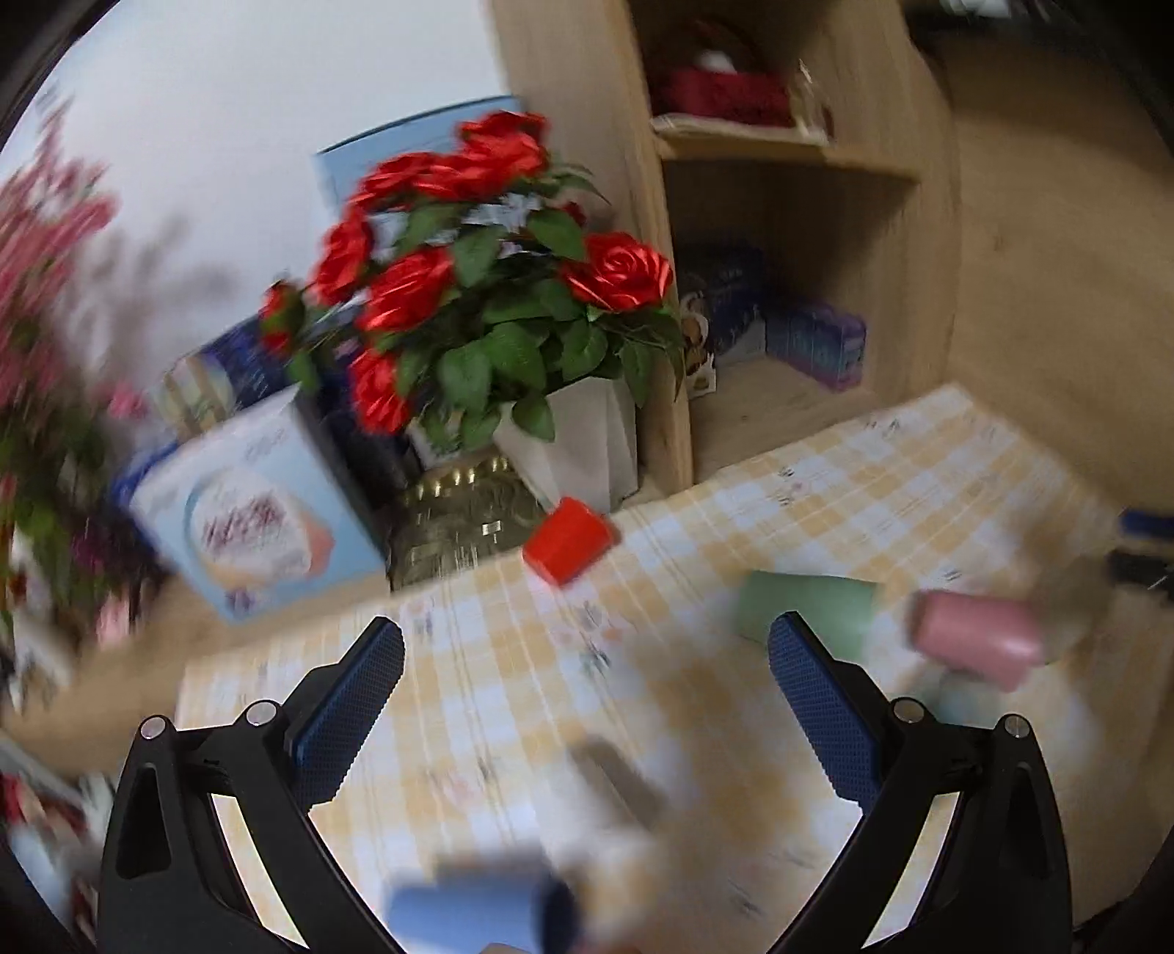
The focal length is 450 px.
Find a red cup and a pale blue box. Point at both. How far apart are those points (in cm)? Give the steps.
Red cup: at (572, 538), depth ≈ 39.7 cm
Pale blue box: at (254, 508), depth ≈ 40.6 cm
Difference across the image ≈ 35.7 cm
Depth difference = 40.6 − 39.7 = 0.9 cm
Distance = √(difference across the image² + depth difference²) = √(35.7² + 0.9²) = 35.7 cm
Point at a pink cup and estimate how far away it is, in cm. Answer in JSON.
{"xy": [955, 627], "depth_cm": 23.4}
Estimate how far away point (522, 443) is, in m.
0.42
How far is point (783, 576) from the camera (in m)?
0.31
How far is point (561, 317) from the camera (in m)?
0.30
